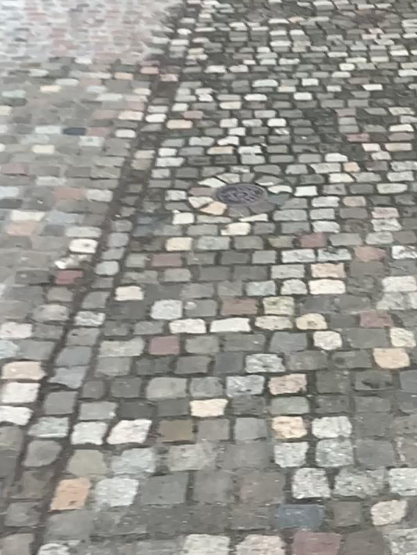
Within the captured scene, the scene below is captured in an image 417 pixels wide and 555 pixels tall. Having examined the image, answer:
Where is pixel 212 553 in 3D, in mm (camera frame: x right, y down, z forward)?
(10, 543, 2253)

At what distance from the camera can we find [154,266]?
11.0ft

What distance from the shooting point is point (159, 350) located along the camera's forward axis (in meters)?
2.95

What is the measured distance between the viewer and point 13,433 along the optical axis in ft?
8.66

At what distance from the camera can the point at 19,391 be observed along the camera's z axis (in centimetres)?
279

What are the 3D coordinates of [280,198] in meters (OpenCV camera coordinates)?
(0.24, -0.27, 3.74)

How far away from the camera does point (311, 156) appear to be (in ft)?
13.3

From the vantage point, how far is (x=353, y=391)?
8.94 feet

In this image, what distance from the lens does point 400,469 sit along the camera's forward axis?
8.04 feet

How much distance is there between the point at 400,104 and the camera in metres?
4.46

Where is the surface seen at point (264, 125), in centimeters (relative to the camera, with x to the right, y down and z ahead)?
(22, -59, 432)

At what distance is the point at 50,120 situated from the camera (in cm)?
439
